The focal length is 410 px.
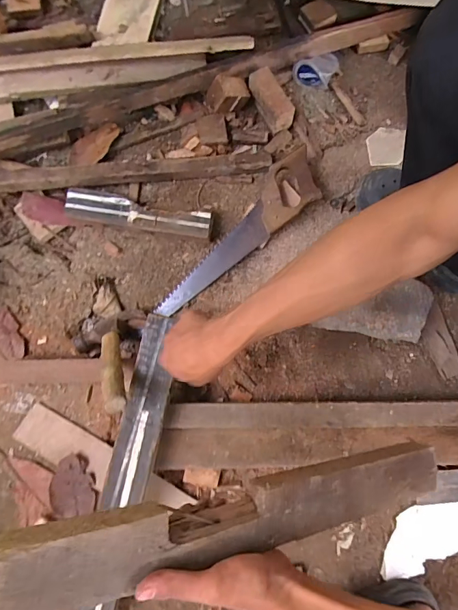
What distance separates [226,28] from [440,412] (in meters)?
0.789

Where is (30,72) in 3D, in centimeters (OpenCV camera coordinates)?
(-32.3, -38.5, 71.5)

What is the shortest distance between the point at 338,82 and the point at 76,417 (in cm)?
77.2

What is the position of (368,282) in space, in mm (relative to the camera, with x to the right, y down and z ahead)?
(130, -21, 361)

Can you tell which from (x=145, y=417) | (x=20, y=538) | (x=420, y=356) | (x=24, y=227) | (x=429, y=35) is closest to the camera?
(x=429, y=35)

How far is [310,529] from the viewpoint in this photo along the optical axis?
408 millimetres

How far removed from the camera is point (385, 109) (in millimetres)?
771

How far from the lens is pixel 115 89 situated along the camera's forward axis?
74.6cm

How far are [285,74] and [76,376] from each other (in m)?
0.649

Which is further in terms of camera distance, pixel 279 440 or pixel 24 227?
pixel 24 227

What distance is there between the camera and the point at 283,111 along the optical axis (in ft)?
2.326

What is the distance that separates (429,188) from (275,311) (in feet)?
0.577

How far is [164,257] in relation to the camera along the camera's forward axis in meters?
0.732

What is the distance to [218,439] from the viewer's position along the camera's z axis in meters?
0.633

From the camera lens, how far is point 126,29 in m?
0.773

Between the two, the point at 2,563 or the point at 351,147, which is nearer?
the point at 2,563

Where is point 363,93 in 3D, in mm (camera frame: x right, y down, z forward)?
(269, -418, 780)

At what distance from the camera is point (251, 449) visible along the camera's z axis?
2.092 feet

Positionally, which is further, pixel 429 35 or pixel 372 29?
pixel 372 29

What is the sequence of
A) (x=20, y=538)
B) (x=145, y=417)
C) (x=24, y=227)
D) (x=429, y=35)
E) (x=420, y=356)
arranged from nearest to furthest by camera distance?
(x=429, y=35) < (x=20, y=538) < (x=145, y=417) < (x=420, y=356) < (x=24, y=227)

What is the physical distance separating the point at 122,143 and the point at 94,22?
24.8 cm

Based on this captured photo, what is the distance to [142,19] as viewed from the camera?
773mm

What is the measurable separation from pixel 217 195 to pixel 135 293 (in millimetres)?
226
